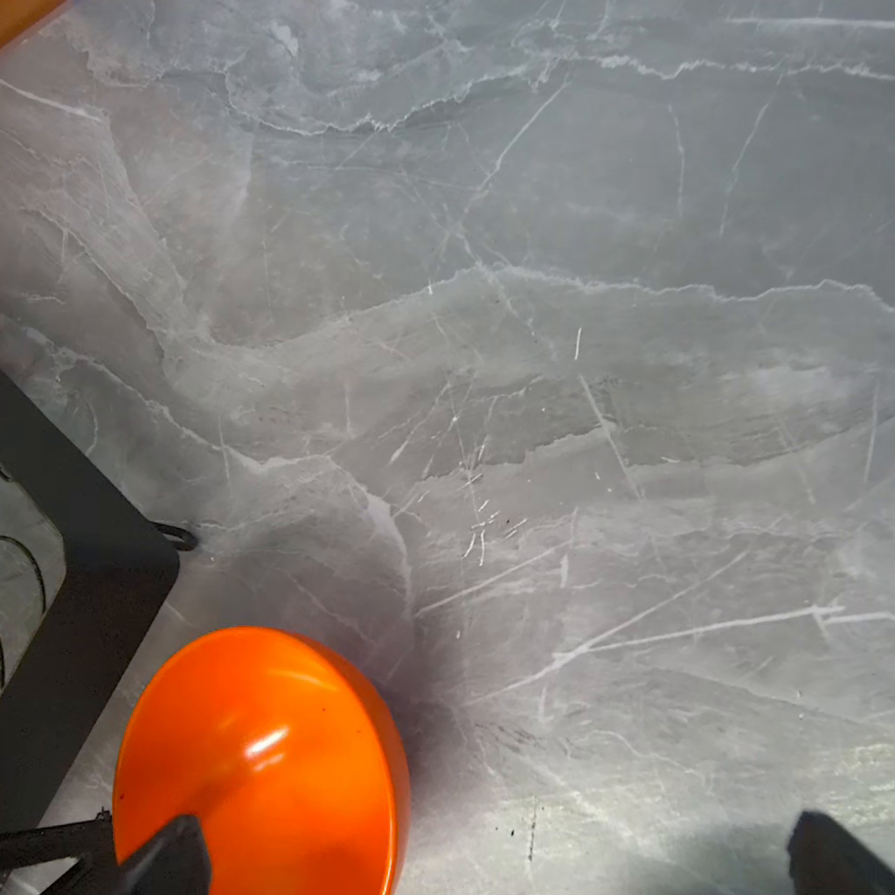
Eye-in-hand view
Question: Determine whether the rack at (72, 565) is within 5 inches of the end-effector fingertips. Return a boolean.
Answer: False

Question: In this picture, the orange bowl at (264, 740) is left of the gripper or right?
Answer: That's left.

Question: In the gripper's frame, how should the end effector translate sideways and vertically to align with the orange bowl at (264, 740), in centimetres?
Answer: The gripper should go 9.1 centimetres left and 9.7 centimetres down.

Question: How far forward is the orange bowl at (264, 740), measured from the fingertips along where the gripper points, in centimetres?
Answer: 11.1 centimetres along the approach axis.

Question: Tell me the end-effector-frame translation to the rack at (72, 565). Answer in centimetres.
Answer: In the tool frame, the offset from the fingertips to the rack at (72, 565) is 15.1 centimetres left, 2.5 centimetres down and 12.1 centimetres forward.

